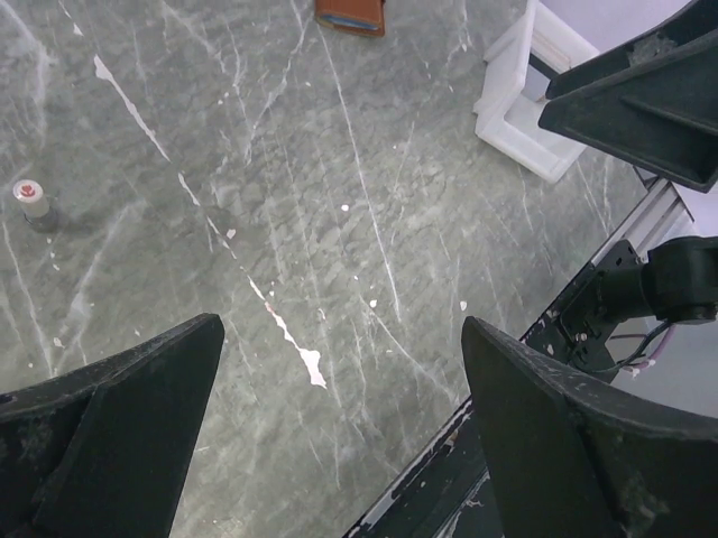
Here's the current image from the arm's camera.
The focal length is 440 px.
> How far ahead of your fingertips is the smooth brown stitched-leather card holder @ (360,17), counting only the way the gripper faces? Use a full sentence.
In the pointing direction, the distance still to close between the jaws and the smooth brown stitched-leather card holder is 41.8 centimetres.
> How far laterally do the gripper fingers have to travel to be aligned with the smooth brown stitched-leather card holder? Use a full sentence.
To line the gripper up with the smooth brown stitched-leather card holder, it needs to move 0.4 centimetres to the left.
